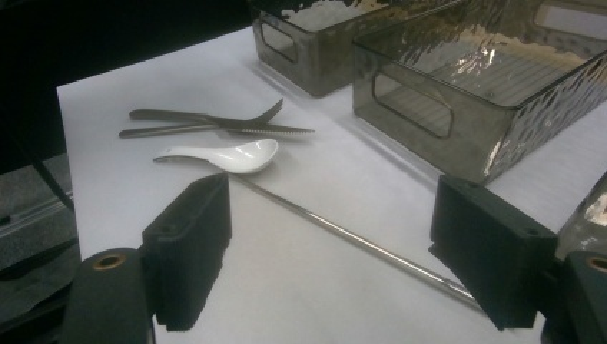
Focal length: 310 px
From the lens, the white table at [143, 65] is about 46.7 centimeters away.
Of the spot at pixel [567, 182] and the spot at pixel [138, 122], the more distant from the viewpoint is the spot at pixel [138, 122].
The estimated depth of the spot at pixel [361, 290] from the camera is 19.5 centimeters.
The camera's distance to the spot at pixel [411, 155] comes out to 27.7 centimeters.
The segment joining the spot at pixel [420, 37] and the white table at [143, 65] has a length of 39.1 centimeters.
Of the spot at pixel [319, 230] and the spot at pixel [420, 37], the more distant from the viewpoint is the spot at pixel [420, 37].
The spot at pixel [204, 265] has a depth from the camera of 7.5 centimeters.
